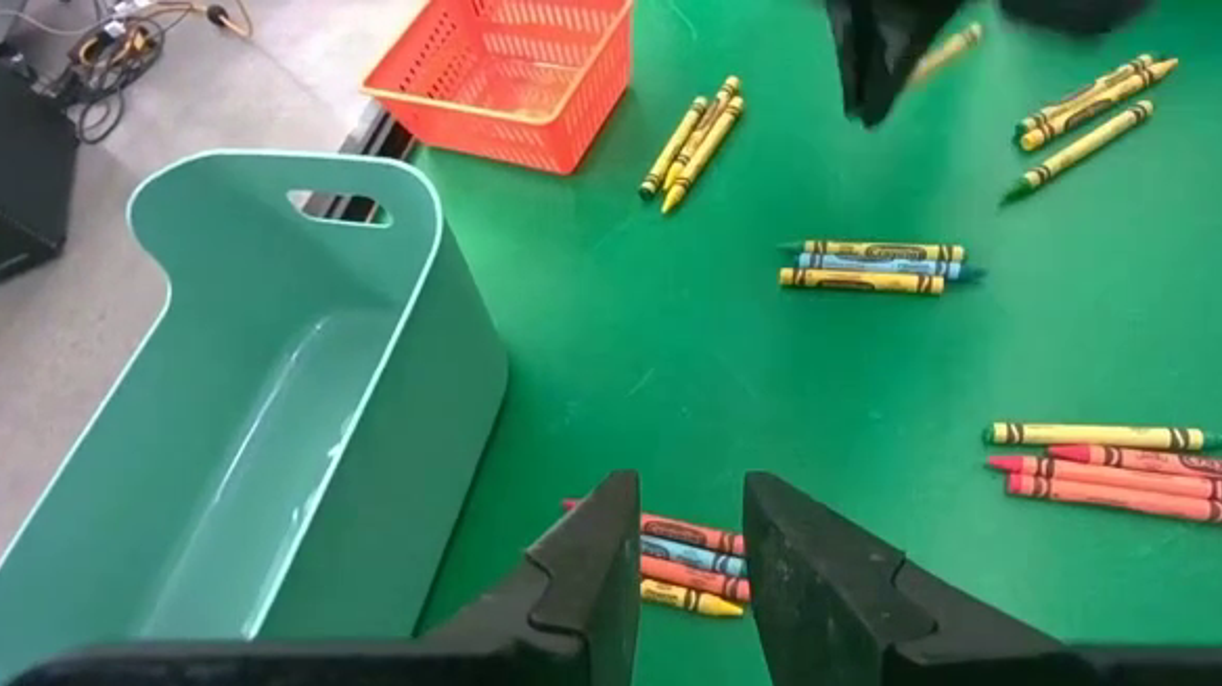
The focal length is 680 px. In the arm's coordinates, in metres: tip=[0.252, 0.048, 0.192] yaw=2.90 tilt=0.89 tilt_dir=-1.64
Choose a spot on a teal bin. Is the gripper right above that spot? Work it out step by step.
Teal bin: at (245, 513)
Where the gripper would land: (763, 664)
Error right in the image ≈ -0.268 m
Error up in the image ≈ 0.084 m
Image right, in the arm's axes = (cos(yaw), sin(yaw)) = (cos(2.90), sin(2.90)) = (-0.971, 0.239)
Image up, in the arm's axes = (-sin(yaw), cos(yaw)) = (-0.239, -0.971)
Move = error right × image right + error up × image up = -0.268 × (-0.971, 0.239) + 0.084 × (-0.239, -0.971) = (0.240, -0.146) m
Target = tip + move = (0.252, 0.048) + (0.240, -0.146) = (0.492, -0.098) m
Length of the move = √(0.240² + (-0.146)²) = 0.281 m
Lined up (within 0.02 m)? 0.281 ≥ 0.02, so no
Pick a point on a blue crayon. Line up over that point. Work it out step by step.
Blue crayon: at (720, 563)
Where the gripper would land: (763, 664)
Error right in the image ≈ -0.014 m
Error up in the image ≈ 0.041 m
Image right, in the arm's axes = (cos(yaw), sin(yaw)) = (cos(2.90), sin(2.90)) = (-0.971, 0.239)
Image up, in the arm's axes = (-sin(yaw), cos(yaw)) = (-0.239, -0.971)
Move = error right × image right + error up × image up = -0.014 × (-0.971, 0.239) + 0.041 × (-0.239, -0.971) = (0.004, -0.043) m
Target = tip + move = (0.252, 0.048) + (0.004, -0.043) = (0.256, 0.005) m
Length of the move = √(0.004² + (-0.043)²) = 0.043 m
Lined up before the move (within 0.02 m)? 0.043 ≥ 0.02, so no
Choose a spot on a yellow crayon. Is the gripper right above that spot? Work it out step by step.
Yellow crayon: at (697, 105)
Where the gripper would land: (763, 664)
Error right in the image ≈ -0.007 m
Error up in the image ≈ 0.320 m
Image right, in the arm's axes = (cos(yaw), sin(yaw)) = (cos(2.90), sin(2.90)) = (-0.971, 0.239)
Image up, in the arm's axes = (-sin(yaw), cos(yaw)) = (-0.239, -0.971)
Move = error right × image right + error up × image up = -0.007 × (-0.971, 0.239) + 0.320 × (-0.239, -0.971) = (-0.070, -0.312) m
Target = tip + move = (0.252, 0.048) + (-0.070, -0.312) = (0.182, -0.264) m
Length of the move = √((-0.070)² + (-0.312)²) = 0.320 m
Lined up (within 0.02 m)? 0.320 ≥ 0.02, so no
